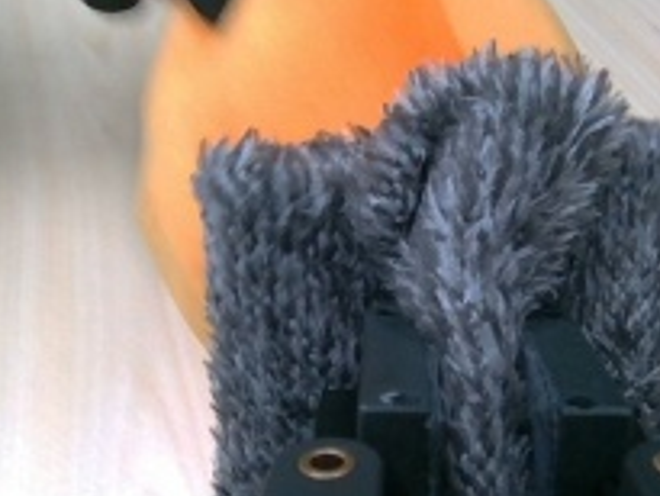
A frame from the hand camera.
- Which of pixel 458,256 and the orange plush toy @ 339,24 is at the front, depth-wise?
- Pixel 458,256
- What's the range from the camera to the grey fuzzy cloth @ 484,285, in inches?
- 3.3 inches
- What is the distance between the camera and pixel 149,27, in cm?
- 39.7 centimetres
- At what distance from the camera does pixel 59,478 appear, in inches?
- 8.0 inches
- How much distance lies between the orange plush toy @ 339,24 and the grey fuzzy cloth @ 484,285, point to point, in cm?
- 7.1 centimetres
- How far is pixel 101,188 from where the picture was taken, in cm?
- 29.9 centimetres
